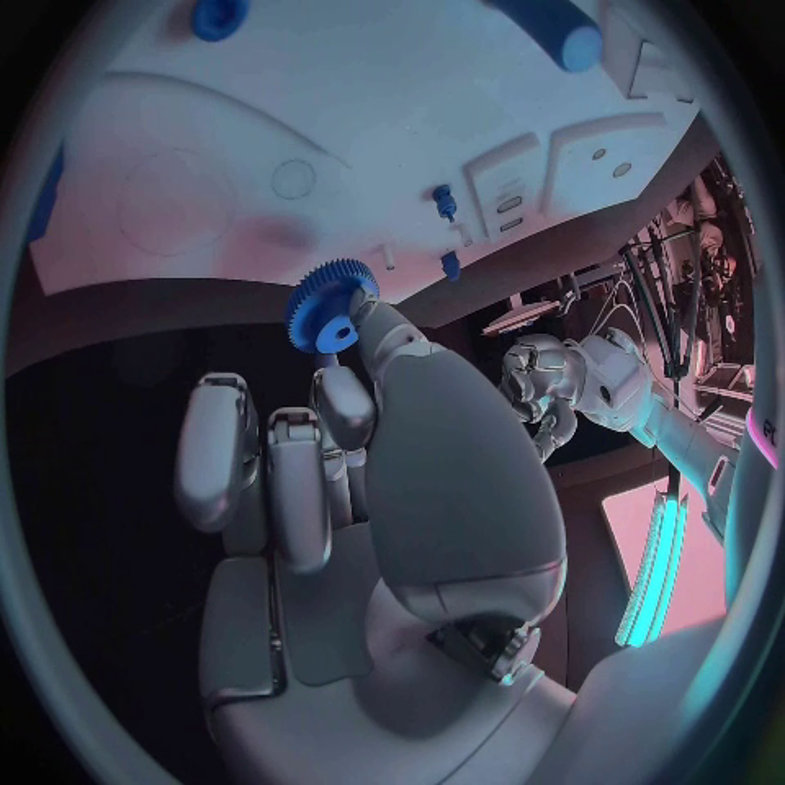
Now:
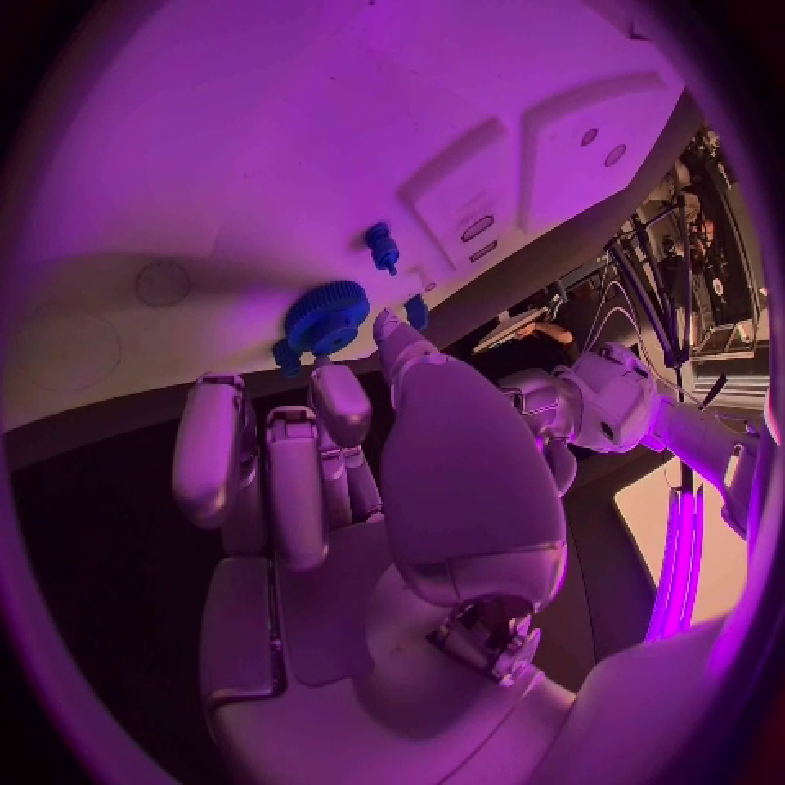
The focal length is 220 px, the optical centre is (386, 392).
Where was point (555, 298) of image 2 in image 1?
[568, 294]
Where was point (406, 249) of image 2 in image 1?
[459, 208]
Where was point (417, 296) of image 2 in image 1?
[453, 253]
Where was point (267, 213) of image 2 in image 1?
[383, 156]
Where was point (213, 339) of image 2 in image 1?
[300, 243]
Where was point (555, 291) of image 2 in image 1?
[569, 287]
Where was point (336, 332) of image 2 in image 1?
moved
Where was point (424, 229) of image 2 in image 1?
[472, 197]
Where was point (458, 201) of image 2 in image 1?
[500, 182]
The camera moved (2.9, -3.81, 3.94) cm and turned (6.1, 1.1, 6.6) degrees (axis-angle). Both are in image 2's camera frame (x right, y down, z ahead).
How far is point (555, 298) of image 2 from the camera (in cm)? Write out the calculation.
In image 1: (568, 294)
Lens distortion: too large to triangulate
Depth ≈ 105.8 cm
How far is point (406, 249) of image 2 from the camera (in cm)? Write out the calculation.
In image 1: (459, 208)
Lens distortion: too large to triangulate
Depth ≈ 12.7 cm
